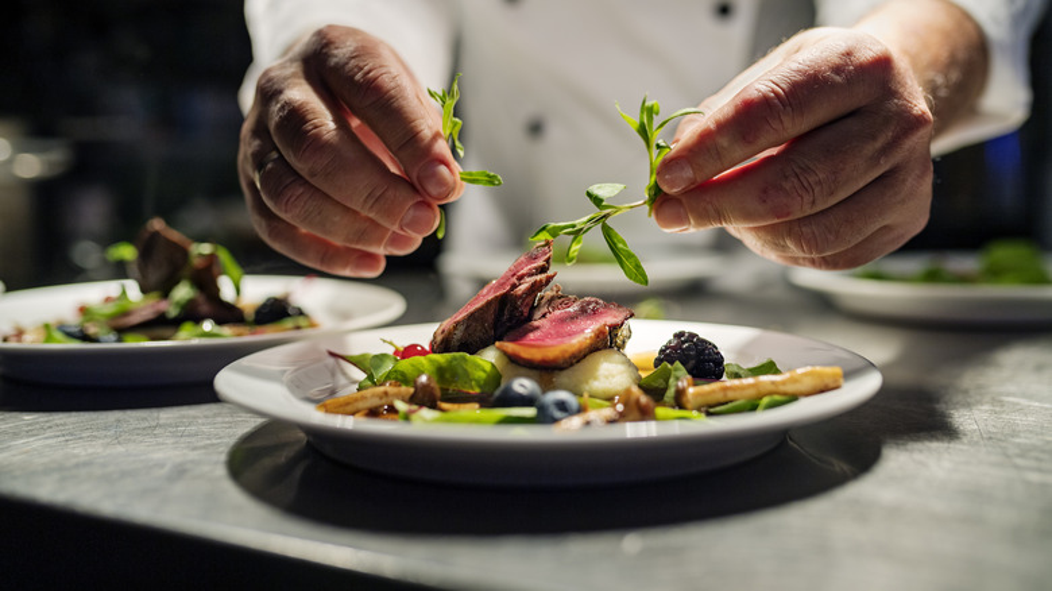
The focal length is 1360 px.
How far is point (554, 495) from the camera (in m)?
0.487
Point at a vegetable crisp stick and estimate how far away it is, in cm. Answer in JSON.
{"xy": [761, 386], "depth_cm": 54.1}
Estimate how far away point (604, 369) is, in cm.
57.2
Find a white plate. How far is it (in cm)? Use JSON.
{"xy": [538, 444], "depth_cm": 45.9}
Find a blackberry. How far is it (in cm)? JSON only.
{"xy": [692, 355], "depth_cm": 59.7}
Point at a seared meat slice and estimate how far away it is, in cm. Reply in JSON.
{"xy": [567, 332], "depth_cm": 59.4}
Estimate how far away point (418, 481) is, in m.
0.502
